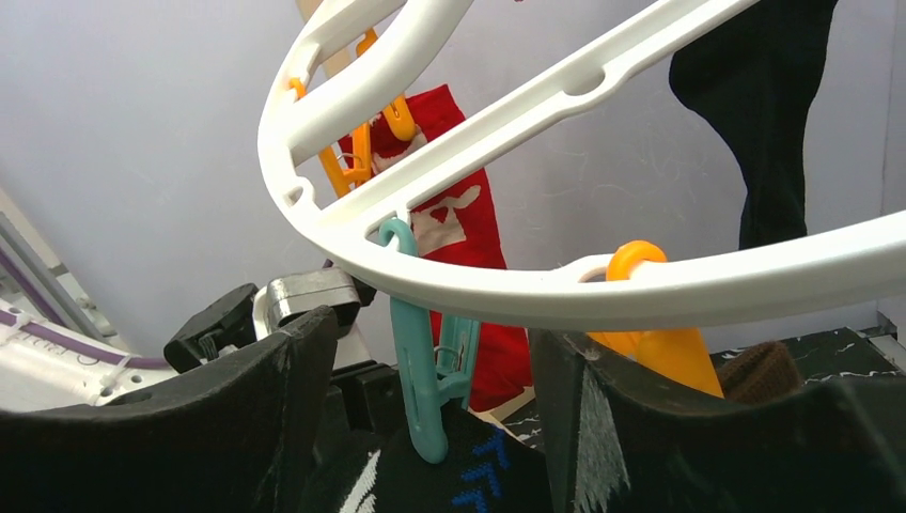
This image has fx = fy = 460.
If a depth map placed the orange clip seen at [401, 122] at the distance where the teal clip seen at [428, 390] really is, would the mapped distance for the orange clip seen at [401, 122] be too high or too low?
Answer: too low
With scissors working down from the picture's top, which of the orange clip seen at [401, 122] or the teal clip seen at [428, 390] do they reach first?
Answer: the orange clip
Does the teal clip seen at [428, 390] fall short of being as close to the camera as the orange clip seen at [401, 122]?
Answer: no
